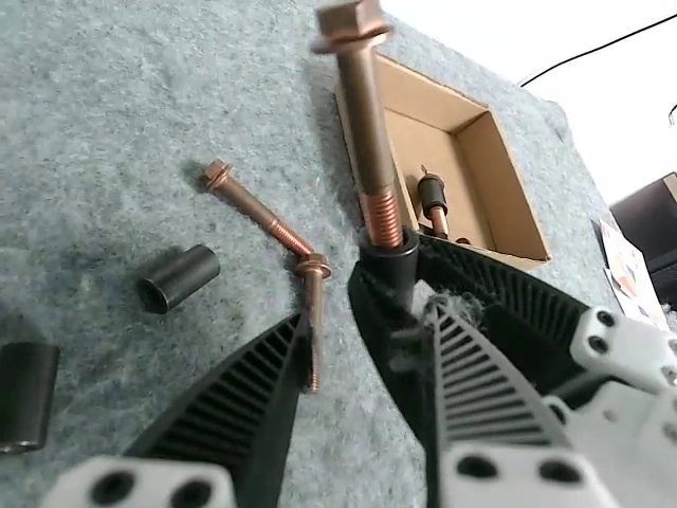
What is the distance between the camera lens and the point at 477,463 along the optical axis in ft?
0.246

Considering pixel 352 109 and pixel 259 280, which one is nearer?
pixel 352 109

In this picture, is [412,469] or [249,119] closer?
[412,469]

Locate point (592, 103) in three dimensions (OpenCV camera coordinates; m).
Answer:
(0.391, -0.232, 0.734)

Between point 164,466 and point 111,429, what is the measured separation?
4.65 inches

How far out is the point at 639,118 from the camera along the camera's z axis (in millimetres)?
795

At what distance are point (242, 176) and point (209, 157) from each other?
0.019m

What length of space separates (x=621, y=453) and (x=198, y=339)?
0.526 ft

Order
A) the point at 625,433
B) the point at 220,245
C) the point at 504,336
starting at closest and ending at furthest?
the point at 625,433, the point at 504,336, the point at 220,245

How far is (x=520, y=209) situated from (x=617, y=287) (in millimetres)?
158

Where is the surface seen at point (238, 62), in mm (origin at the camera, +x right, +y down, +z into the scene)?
(-62, -119, 298)

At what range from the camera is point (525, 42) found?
597 mm

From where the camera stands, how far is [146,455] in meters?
0.082

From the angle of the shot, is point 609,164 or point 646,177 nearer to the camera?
point 609,164

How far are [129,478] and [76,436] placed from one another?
4.55 inches

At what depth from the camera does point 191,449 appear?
0.084 meters

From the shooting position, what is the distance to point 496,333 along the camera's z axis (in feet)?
0.443

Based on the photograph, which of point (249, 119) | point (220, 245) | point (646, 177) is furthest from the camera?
point (646, 177)

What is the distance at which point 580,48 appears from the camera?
0.630 metres

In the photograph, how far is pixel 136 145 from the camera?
9.10 inches

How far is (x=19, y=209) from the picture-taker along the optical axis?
18.8 cm

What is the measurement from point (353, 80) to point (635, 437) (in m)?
0.096

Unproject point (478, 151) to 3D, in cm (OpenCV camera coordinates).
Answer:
(12.3, -9.0, 41.7)
